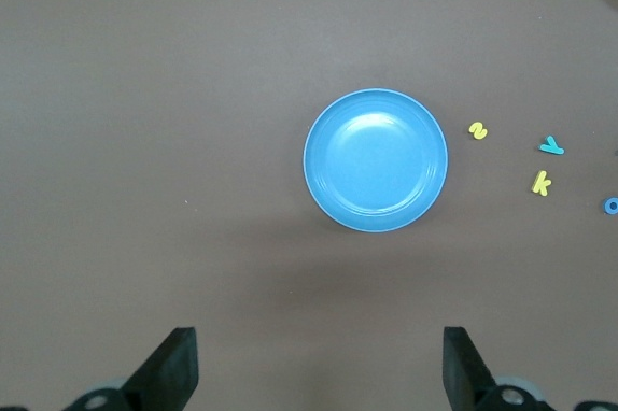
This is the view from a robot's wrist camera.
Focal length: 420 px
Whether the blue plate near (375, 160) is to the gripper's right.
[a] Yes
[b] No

[a] Yes

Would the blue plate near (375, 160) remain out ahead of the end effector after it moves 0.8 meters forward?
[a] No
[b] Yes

[a] No

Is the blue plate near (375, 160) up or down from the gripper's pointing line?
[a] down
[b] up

[b] up

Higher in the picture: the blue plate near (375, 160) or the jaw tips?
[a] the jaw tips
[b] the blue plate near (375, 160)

[b] the blue plate near (375, 160)

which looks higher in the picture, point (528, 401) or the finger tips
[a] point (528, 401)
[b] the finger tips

[b] the finger tips

